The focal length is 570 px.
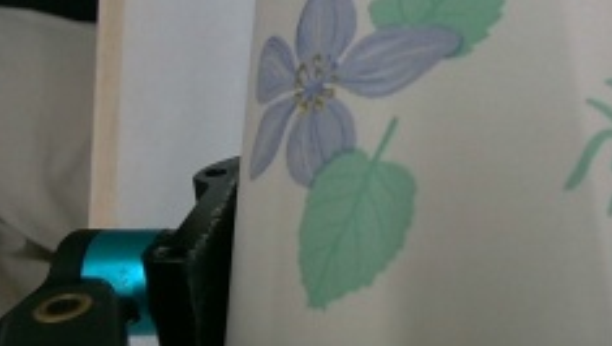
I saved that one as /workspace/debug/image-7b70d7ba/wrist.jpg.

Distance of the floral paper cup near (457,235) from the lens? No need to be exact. around 6cm
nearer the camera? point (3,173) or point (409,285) point (409,285)
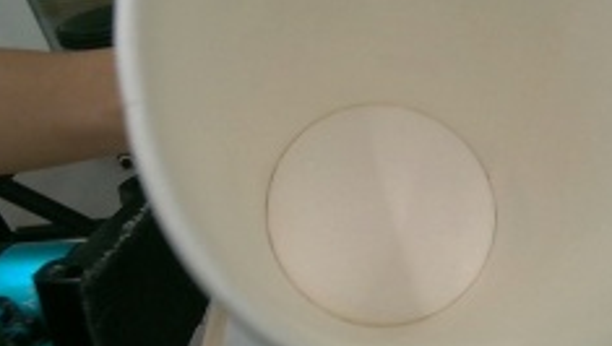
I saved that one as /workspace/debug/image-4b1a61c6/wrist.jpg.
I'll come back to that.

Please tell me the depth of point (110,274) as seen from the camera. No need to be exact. around 7cm
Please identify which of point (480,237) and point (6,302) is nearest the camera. point (6,302)
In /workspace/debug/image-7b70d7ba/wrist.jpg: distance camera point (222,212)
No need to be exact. around 9cm
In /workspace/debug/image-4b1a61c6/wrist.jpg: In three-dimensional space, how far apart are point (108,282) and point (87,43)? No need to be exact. around 234cm
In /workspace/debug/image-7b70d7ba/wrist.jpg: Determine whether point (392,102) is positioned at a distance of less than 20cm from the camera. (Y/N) Y
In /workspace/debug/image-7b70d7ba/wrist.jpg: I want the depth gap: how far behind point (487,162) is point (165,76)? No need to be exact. around 17cm
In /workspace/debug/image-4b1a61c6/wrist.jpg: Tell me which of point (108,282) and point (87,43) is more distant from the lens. point (87,43)
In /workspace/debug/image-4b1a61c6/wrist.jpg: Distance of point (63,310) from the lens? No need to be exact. around 7cm
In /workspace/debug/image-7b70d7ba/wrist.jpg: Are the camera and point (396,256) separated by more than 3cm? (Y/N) Y
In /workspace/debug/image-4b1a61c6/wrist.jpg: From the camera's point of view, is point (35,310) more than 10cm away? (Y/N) N
